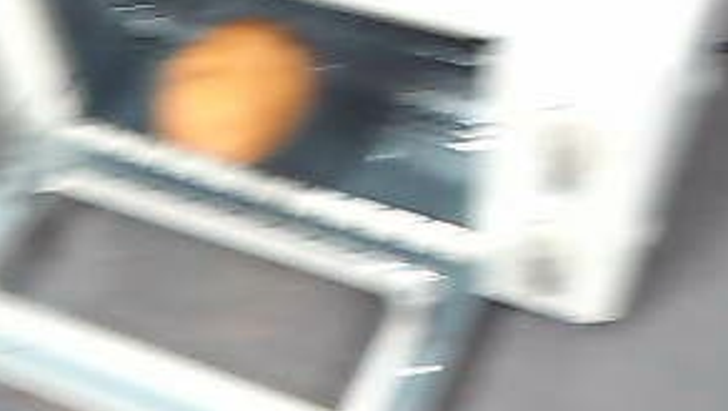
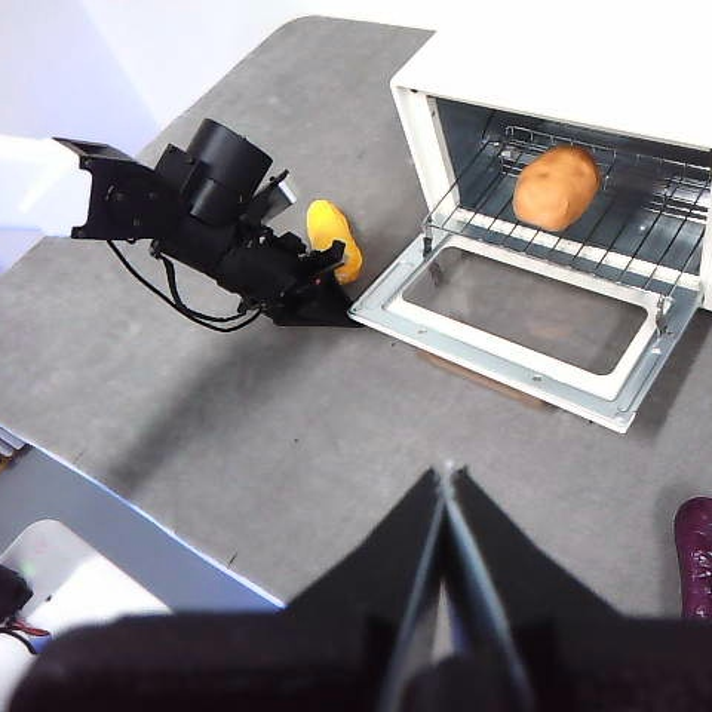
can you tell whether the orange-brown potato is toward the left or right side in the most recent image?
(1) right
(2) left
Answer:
1
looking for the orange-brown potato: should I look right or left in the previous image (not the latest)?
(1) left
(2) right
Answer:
1
